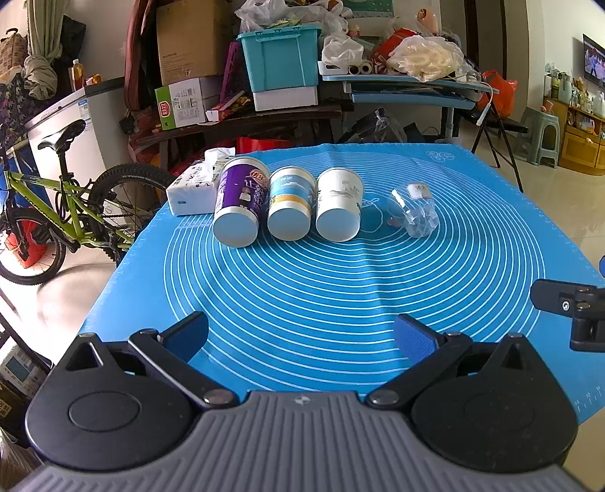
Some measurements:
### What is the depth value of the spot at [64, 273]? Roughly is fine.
I'd estimate 104 cm.

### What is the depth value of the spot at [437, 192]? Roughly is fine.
I'd estimate 41 cm.

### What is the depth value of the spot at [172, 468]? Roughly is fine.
I'd estimate 4 cm.

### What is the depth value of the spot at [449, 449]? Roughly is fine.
I'd estimate 4 cm.

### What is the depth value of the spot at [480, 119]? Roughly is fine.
I'd estimate 89 cm.

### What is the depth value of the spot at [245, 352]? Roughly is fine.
I'd estimate 22 cm.

